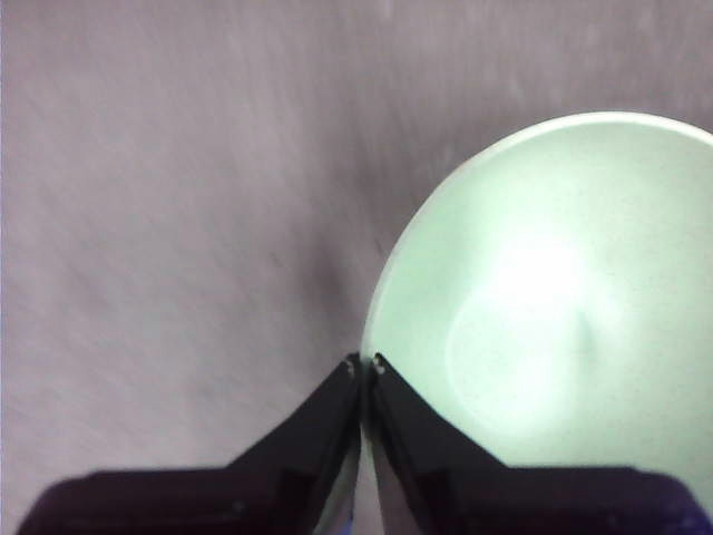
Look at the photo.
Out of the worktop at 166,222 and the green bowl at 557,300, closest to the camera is the green bowl.
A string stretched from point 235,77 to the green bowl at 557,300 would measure 0.324 m.
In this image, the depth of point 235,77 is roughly 0.400 m.
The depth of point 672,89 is 0.375 m.
